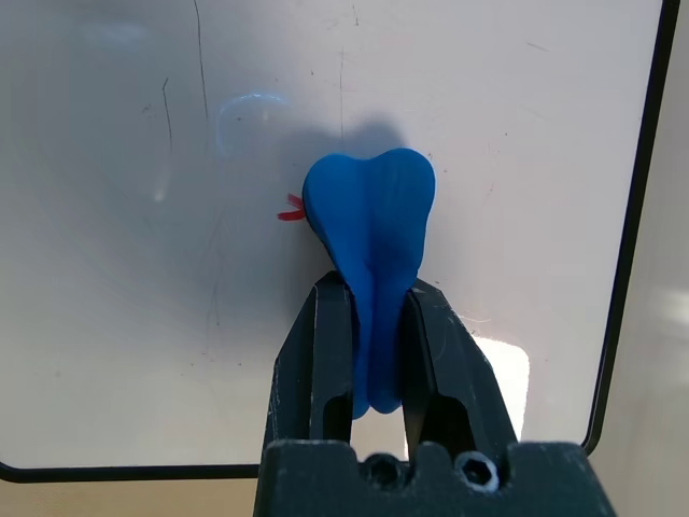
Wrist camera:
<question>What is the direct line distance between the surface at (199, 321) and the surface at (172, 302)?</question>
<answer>Somewhere around 1.1cm.</answer>
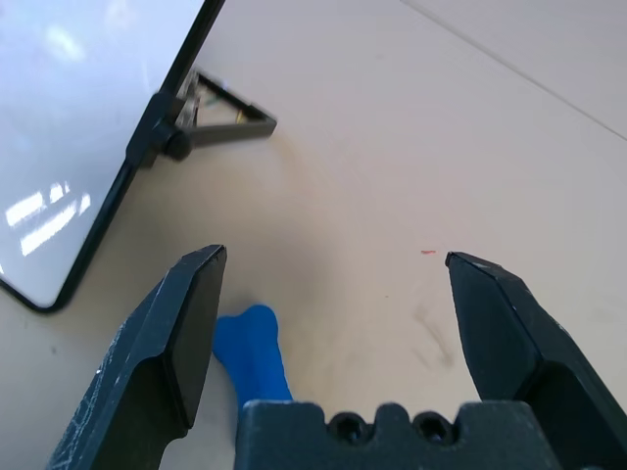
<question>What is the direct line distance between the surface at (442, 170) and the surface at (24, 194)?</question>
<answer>Somewhere around 23.6cm.</answer>
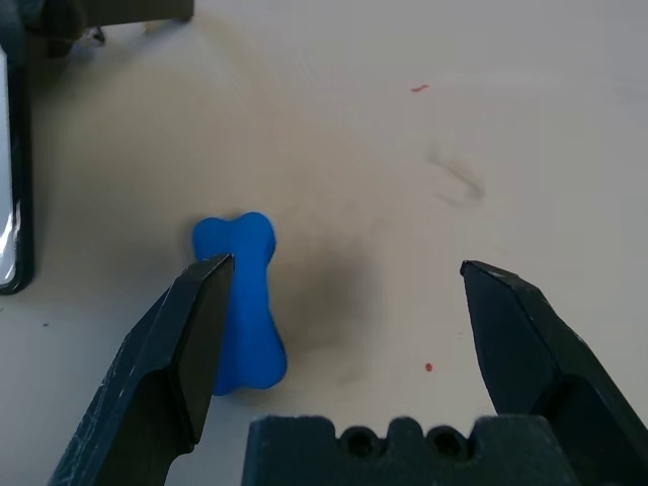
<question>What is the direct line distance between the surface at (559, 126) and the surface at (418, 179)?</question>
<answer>Somewhere around 8.2cm.</answer>
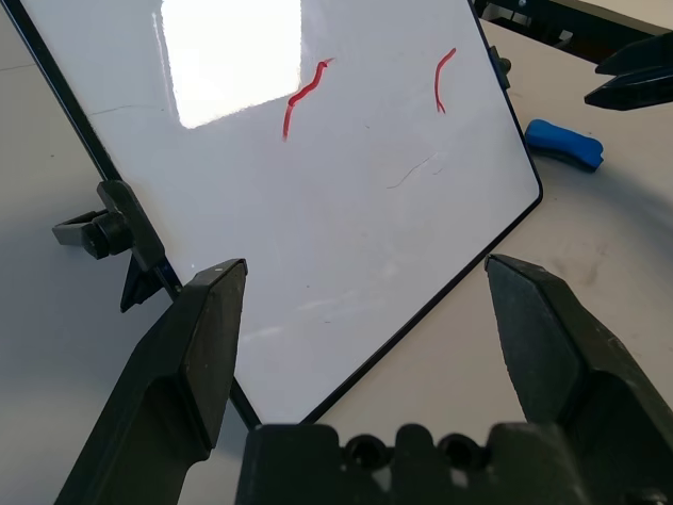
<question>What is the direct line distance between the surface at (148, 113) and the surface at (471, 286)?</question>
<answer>Somewhere around 11.5cm.</answer>
